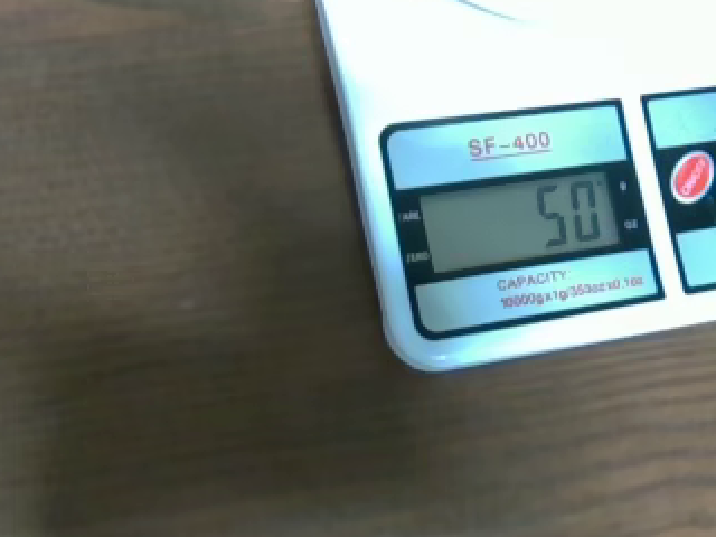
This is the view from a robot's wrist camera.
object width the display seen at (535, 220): 0.020 m
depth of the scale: 0.194 m
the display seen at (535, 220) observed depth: 0.188 m
